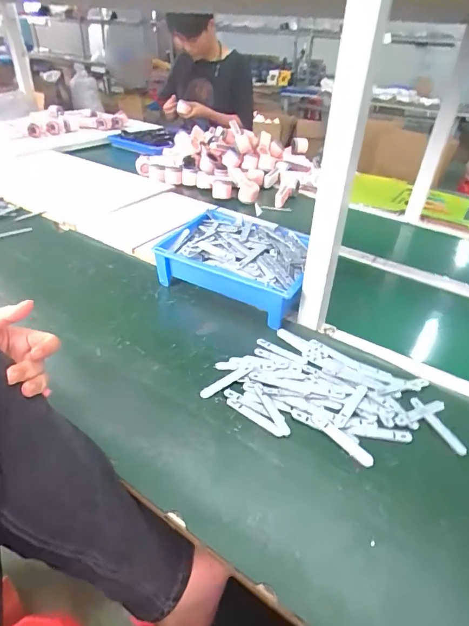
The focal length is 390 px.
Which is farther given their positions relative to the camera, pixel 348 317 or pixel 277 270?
pixel 348 317

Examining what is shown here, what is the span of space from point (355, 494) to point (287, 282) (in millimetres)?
364

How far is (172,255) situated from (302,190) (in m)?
0.751

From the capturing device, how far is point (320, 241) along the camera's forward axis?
643 millimetres

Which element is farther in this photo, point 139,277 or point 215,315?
point 139,277

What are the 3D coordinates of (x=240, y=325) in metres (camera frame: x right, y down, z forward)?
(0.011, 0.023, 0.732)

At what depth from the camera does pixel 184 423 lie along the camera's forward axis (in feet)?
1.795

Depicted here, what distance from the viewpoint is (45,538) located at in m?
0.409

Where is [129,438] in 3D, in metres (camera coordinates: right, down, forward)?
(-0.138, 0.165, 0.519)

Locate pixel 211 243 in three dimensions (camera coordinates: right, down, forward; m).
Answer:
(-0.047, -0.142, 0.808)

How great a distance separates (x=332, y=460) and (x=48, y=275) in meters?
0.693

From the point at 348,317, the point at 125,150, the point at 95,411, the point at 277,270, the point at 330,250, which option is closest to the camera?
the point at 95,411

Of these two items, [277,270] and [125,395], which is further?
[277,270]

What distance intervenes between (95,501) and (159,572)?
12.6cm

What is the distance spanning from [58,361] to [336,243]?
0.493 metres

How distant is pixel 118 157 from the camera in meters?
1.824

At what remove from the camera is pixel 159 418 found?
0.551m

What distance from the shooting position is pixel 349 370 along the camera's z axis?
24.81 inches

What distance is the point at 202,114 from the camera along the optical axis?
6.348ft

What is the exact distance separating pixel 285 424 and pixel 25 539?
32.9 cm

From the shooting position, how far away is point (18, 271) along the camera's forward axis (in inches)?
34.24

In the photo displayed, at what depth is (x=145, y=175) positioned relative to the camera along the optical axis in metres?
1.407

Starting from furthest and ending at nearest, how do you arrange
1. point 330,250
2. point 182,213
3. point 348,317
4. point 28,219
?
1. point 182,213
2. point 28,219
3. point 348,317
4. point 330,250
